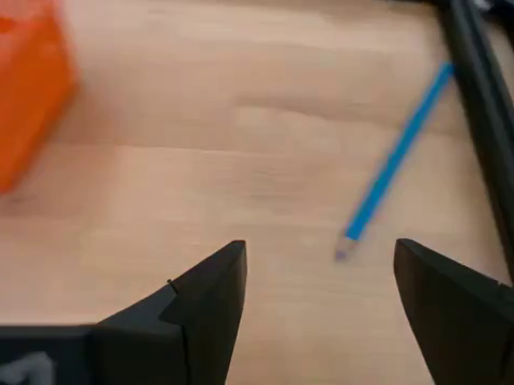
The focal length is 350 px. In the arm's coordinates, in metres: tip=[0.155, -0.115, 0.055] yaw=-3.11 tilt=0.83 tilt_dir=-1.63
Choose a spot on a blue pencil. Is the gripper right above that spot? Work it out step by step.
Blue pencil: pixel (392, 162)
Spot straight below the gripper: (293, 294)
Error right in the image ≈ 0.063 m
Error up in the image ≈ 0.084 m
Image right, in the arm's axes = (cos(yaw), sin(yaw)) = (cos(-3.11), sin(-3.11)) = (-1.000, -0.032)
Image up, in the arm's axes = (-sin(yaw), cos(yaw)) = (0.032, -1.000)
Move = error right · image right + error up · image up = 0.063 · (-1.000, -0.032) + 0.084 · (0.032, -1.000) = (-0.060, -0.086) m
Target = tip + move = (0.155, -0.115) + (-0.060, -0.086) = (0.095, -0.201) m
Distance to move = √((-0.060)² + (-0.086)²) = 0.105 m
Lined up (within 0.02 m)? 0.105 ≥ 0.02, so no
